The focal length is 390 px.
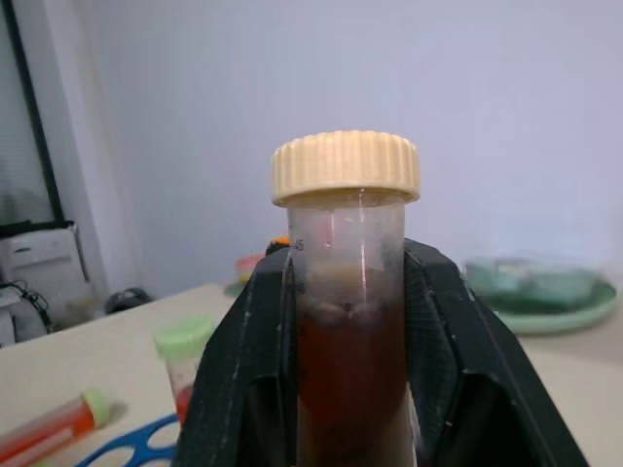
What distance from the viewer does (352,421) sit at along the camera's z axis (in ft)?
0.256

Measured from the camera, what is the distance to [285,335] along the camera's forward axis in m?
0.064

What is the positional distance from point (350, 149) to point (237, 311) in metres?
0.037

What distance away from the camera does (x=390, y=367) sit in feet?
0.256

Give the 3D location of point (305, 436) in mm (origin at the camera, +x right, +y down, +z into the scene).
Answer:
(0, 43, 82)

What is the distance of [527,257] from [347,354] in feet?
1.785

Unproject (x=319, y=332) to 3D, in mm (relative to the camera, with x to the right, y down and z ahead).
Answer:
(3, 20, 78)

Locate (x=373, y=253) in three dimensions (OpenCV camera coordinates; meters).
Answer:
(0.014, 0.004, 0.076)

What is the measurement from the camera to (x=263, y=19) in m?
0.782

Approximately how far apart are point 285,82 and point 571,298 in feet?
2.055

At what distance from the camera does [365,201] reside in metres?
0.075

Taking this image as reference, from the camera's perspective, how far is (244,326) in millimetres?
65

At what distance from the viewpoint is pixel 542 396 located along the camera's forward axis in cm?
5.6

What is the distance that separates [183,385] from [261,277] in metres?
0.162

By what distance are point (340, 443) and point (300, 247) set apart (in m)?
0.042

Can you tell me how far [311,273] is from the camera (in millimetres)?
79

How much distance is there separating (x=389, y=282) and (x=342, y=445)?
35 millimetres

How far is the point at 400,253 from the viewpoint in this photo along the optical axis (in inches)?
3.15
